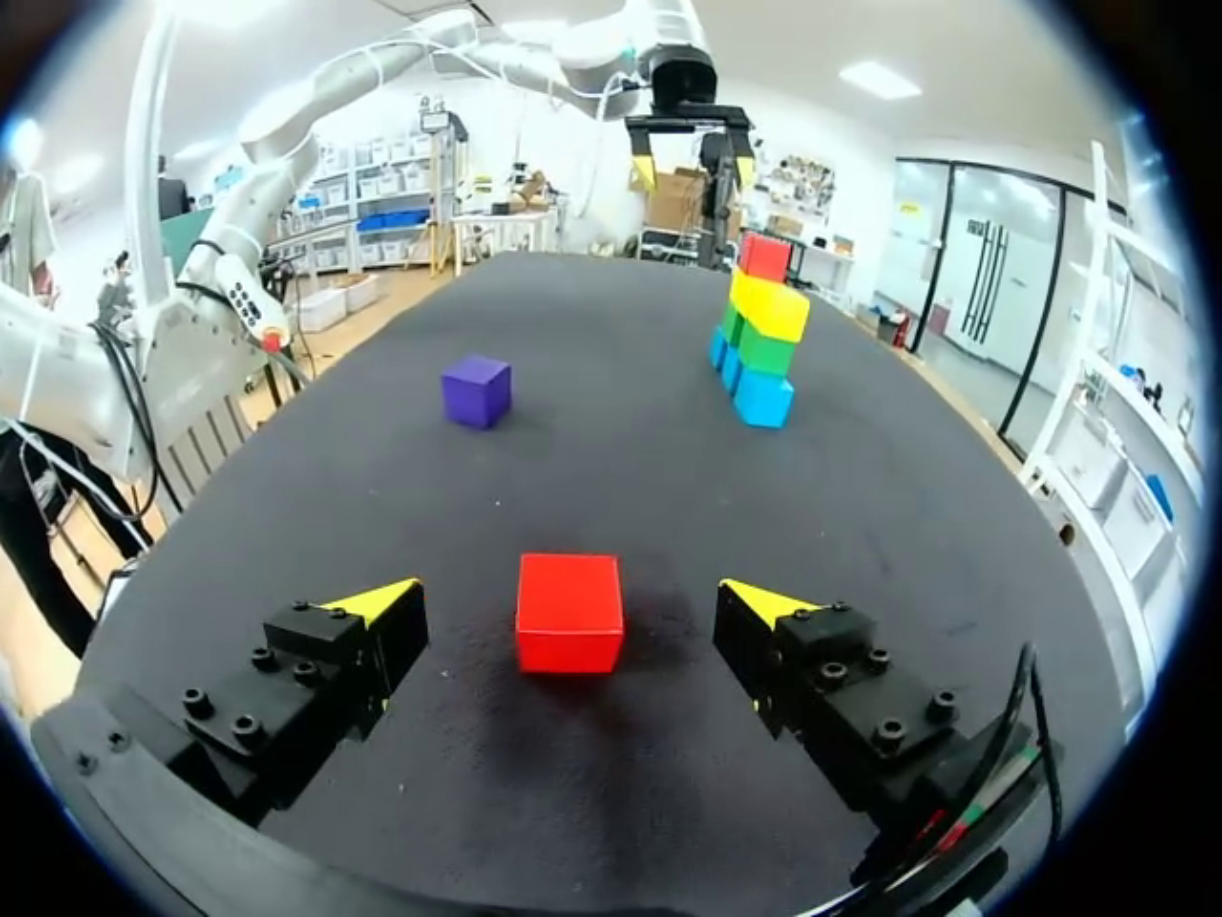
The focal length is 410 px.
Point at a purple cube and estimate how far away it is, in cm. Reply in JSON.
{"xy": [476, 388], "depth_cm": 21.5}
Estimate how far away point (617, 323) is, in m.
0.400
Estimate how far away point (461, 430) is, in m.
0.227
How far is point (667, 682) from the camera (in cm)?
11.7
